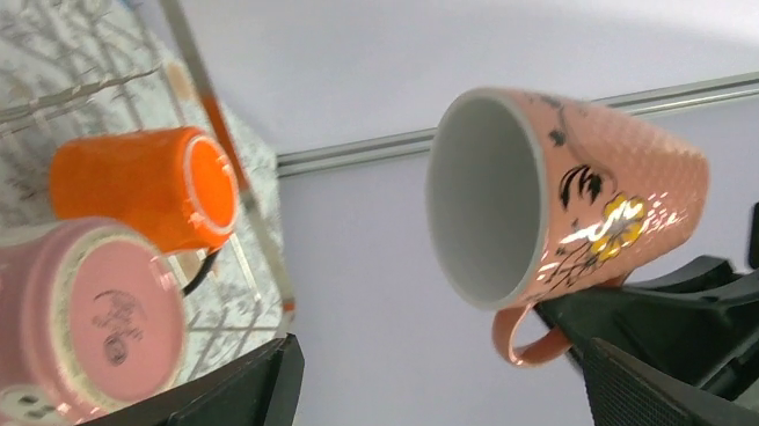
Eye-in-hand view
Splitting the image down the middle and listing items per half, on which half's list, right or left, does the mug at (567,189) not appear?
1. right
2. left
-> 2.
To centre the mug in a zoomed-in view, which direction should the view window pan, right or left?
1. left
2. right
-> 2.
